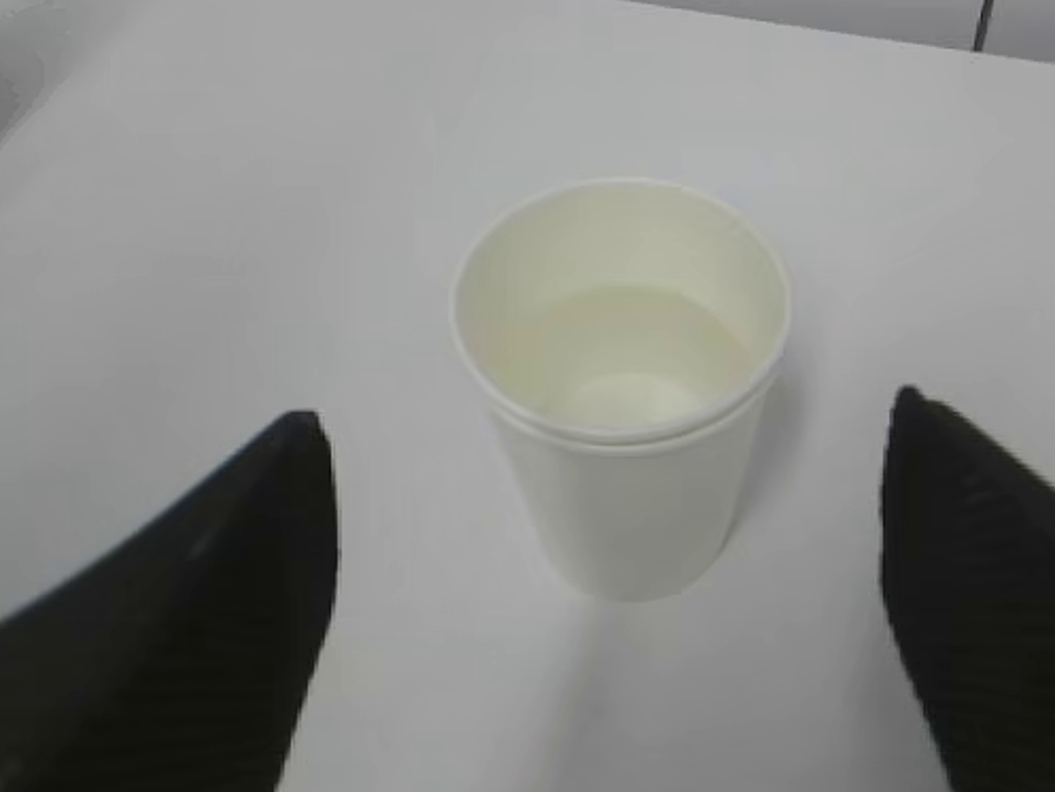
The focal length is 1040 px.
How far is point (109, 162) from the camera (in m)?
0.405
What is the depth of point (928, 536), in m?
0.105
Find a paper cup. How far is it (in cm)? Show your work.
Position in the image: (620, 308)
Edges: (569, 187), (722, 542)
Apparent size = sqrt((722 - 569)^2 + (542 - 187)^2) = 387 px
Actual size: about 10.0 cm
Distance from the camera = focal length * actual size / apparent size = 1040 * 10.0 / 387 = 26.9 cm
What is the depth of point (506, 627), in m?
0.270
